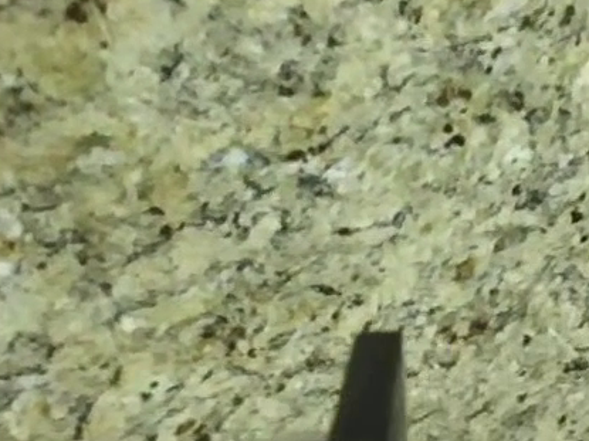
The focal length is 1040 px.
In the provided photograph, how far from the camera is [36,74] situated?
0.261m

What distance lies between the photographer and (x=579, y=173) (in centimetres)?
37.7

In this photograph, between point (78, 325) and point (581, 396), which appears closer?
point (78, 325)

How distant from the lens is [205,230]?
31.2cm

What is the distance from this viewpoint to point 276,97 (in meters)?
0.295

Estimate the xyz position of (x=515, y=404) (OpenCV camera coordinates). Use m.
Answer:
(0.097, 0.082, 0.450)

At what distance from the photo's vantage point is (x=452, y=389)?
420 mm

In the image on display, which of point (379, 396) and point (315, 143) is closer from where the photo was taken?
point (379, 396)

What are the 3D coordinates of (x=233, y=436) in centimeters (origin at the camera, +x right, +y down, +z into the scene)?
(-2.0, 7.5, 37.0)

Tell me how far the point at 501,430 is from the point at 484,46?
0.676ft

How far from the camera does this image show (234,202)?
0.311m

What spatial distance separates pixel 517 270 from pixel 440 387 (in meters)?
0.060

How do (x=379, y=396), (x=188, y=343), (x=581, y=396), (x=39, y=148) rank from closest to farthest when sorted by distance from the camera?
(x=379, y=396) → (x=39, y=148) → (x=188, y=343) → (x=581, y=396)

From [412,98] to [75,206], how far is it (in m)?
0.102

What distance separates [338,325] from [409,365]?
0.047m

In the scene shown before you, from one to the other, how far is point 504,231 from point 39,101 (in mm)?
178

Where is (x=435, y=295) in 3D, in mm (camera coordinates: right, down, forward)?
(51, 28, 378)

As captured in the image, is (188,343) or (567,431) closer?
(188,343)

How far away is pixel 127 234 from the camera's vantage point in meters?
0.301

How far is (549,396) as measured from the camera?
18.13 inches

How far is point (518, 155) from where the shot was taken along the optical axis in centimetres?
35.5

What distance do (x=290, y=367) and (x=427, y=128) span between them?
0.098 m

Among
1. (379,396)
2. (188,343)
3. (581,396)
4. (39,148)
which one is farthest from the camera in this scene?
(581,396)
